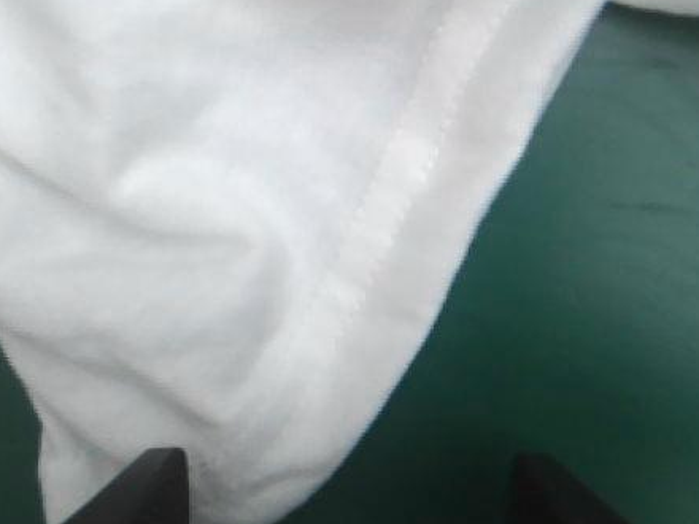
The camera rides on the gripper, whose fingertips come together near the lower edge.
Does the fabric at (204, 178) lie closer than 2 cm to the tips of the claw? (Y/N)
N.
